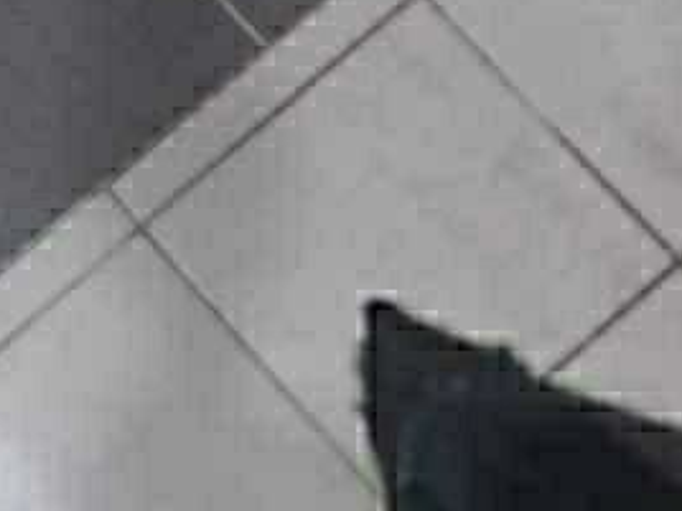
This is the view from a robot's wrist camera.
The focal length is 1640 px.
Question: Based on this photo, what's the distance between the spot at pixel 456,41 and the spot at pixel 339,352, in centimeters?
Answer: Around 26 centimeters, point to point.

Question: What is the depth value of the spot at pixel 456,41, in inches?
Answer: The depth is 50 inches.

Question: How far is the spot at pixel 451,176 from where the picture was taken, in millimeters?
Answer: 1248 millimeters from the camera.

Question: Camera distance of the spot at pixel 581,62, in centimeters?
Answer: About 127 centimeters from the camera.

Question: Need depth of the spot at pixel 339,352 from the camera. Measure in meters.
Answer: 1.22 meters.

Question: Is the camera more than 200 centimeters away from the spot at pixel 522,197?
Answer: no

